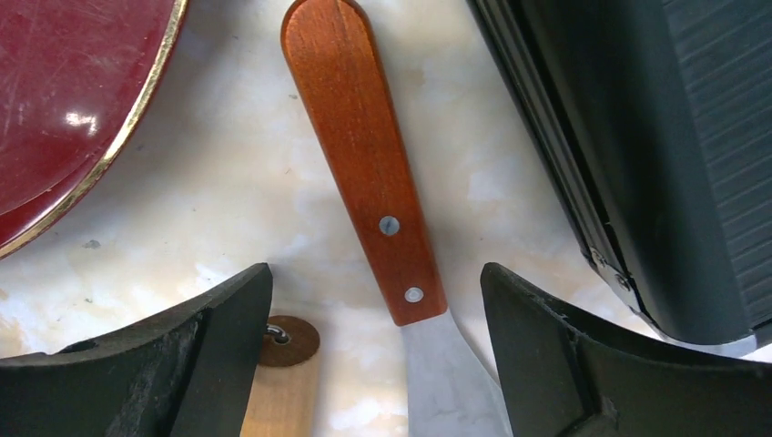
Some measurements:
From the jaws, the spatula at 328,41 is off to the left as seen in the photo.
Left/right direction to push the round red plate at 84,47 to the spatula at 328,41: right.
